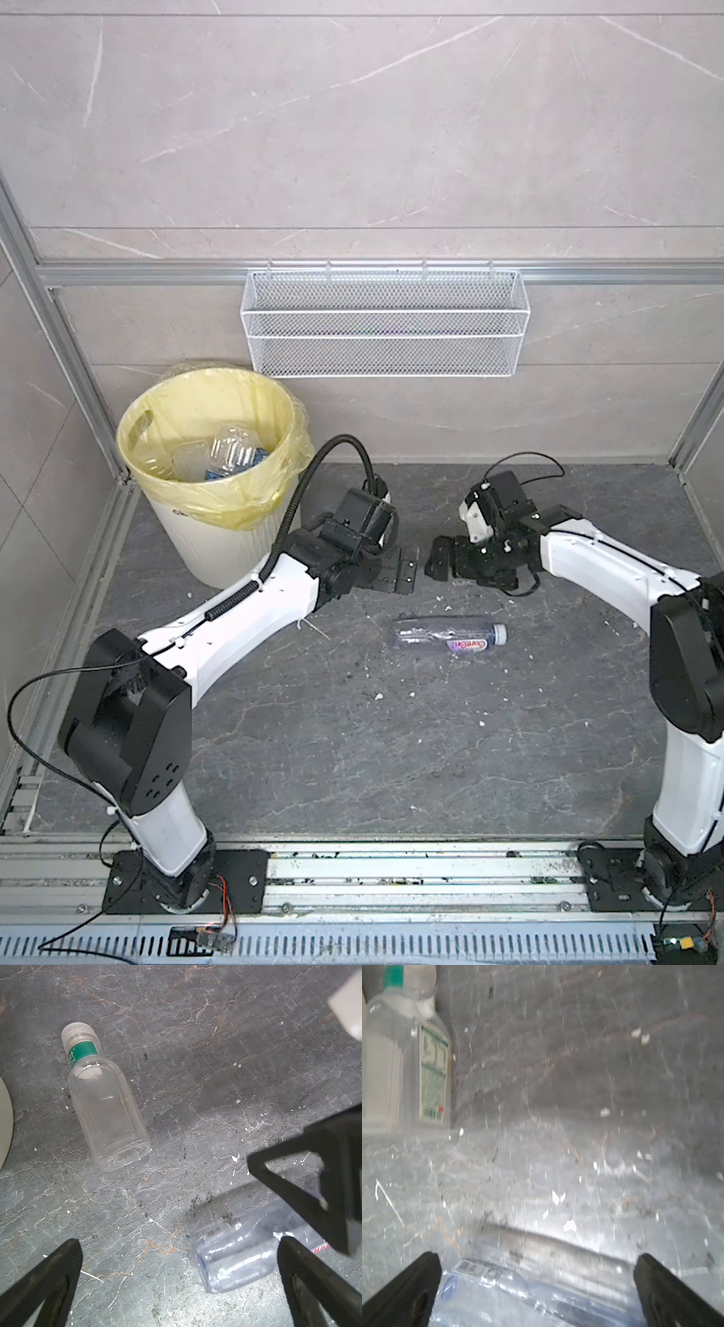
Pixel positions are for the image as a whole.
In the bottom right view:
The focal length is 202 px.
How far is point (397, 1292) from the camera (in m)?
0.068
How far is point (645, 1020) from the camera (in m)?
0.137
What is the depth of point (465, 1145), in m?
0.203
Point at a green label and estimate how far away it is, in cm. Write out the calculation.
Location: (433, 1077)
Edges: (419, 1073), (446, 1073)
Size in pixels = 446 − 419 = 27 px
Actual size ≈ 2.2 cm
Depth = focal length × actual size / size in pixels = 202 × 2.2 / 27 = 16.5 cm
